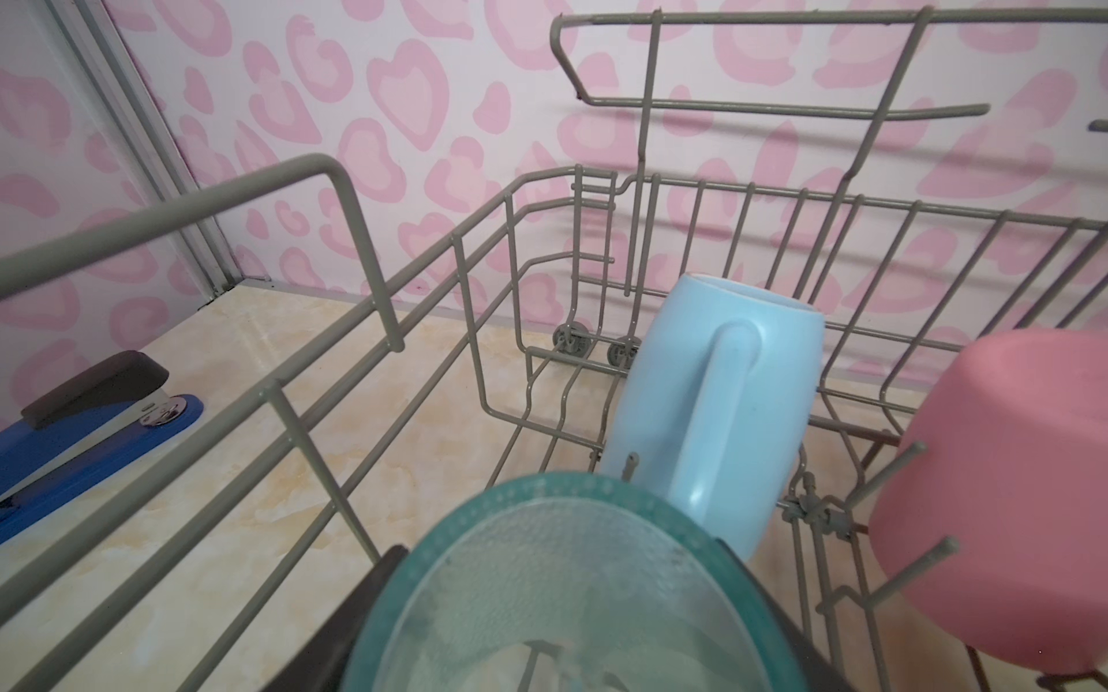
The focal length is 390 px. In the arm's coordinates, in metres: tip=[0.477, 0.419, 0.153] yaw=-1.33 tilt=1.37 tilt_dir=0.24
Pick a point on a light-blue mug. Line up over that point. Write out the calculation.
Light-blue mug: at (713, 409)
Where the gripper would land: (546, 569)
Error right in the picture ≈ 0.057 m
Error up in the picture ≈ 0.049 m
Picture right, in the arm's axes = (cos(yaw), sin(yaw)) = (cos(-1.33), sin(-1.33)) = (0.238, -0.971)
Picture up, in the arm's axes = (-sin(yaw), cos(yaw)) = (0.971, 0.238)
Move = error right * picture right + error up * picture up = 0.057 * (0.238, -0.971) + 0.049 * (0.971, 0.238) = (0.061, -0.044) m
New position = tip + move = (0.477, 0.419) + (0.061, -0.044) = (0.538, 0.375) m
Length of the move = sqrt(0.061^2 + (-0.044)^2) = 0.075 m
Lined up before the move (within 0.02 m)? 0.075 >= 0.02, so no
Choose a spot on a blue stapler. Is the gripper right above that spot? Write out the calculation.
Blue stapler: at (105, 416)
Where the gripper would land: (546, 569)
Error right in the picture ≈ -0.305 m
Error up in the picture ≈ 0.142 m
Picture right, in the arm's axes = (cos(yaw), sin(yaw)) = (cos(-1.33), sin(-1.33)) = (0.238, -0.971)
Picture up, in the arm's axes = (-sin(yaw), cos(yaw)) = (0.971, 0.238)
Move = error right * picture right + error up * picture up = -0.305 * (0.238, -0.971) + 0.142 * (0.971, 0.238) = (0.065, 0.330) m
New position = tip + move = (0.477, 0.419) + (0.065, 0.330) = (0.542, 0.749) m
Length of the move = sqrt(0.065^2 + 0.330^2) = 0.336 m
Lined up (within 0.02 m)? 0.336 >= 0.02, so no
